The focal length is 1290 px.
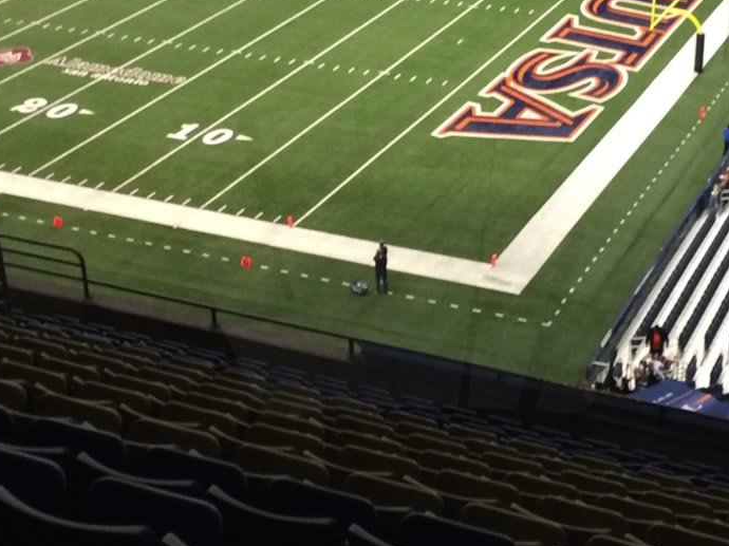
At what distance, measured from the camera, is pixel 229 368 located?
14.8m

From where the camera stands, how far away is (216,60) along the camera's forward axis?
30671 mm

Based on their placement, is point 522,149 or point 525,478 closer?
point 525,478

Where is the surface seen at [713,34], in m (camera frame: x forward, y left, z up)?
(31.40, -8.68, 5.93)

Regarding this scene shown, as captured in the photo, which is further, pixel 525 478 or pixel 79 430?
pixel 525 478

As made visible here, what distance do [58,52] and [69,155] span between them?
20.7ft

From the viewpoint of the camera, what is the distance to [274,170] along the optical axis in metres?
25.3

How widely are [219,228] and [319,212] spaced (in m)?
1.86

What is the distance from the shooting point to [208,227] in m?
23.2

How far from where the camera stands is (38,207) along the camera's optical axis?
78.7 ft

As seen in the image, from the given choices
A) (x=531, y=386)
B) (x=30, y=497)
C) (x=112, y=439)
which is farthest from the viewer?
(x=531, y=386)

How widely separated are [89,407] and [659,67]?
2346 centimetres

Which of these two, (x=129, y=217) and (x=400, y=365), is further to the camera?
(x=129, y=217)

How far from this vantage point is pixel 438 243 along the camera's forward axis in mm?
22614

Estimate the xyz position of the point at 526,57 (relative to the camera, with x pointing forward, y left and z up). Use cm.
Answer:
(3038, -387, 514)

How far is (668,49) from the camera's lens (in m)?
30.8

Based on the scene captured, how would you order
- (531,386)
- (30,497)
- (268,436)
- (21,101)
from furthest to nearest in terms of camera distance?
1. (21,101)
2. (531,386)
3. (268,436)
4. (30,497)

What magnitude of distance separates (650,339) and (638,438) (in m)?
5.65

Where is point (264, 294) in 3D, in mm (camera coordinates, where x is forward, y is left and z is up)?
(20997, 1612, -337)

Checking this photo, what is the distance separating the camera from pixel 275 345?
15785 millimetres

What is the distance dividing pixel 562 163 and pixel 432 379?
37.5 feet

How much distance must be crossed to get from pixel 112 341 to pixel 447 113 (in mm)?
14042

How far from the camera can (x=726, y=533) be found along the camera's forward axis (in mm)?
8895
